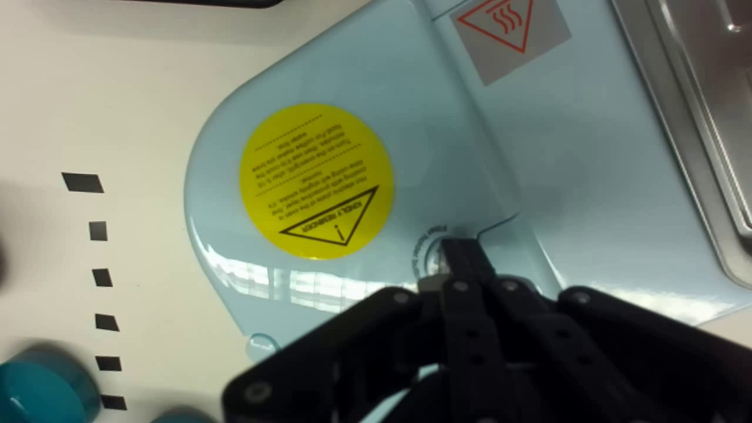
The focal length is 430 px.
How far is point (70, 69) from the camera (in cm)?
38.1
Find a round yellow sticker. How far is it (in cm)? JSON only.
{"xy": [317, 181], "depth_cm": 18.1}
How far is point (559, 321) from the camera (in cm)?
10.3
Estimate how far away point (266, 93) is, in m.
0.174
